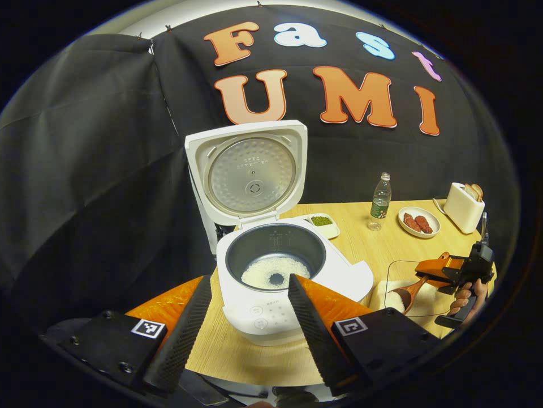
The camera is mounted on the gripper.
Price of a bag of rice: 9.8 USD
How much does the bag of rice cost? The bag of rice costs 9.8 USD.
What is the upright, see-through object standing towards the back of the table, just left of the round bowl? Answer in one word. Bottle
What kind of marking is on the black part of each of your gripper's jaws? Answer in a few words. A black-and-white square fiducial marker
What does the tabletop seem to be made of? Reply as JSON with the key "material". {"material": "wood"}
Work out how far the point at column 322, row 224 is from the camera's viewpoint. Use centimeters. 66.5 centimeters
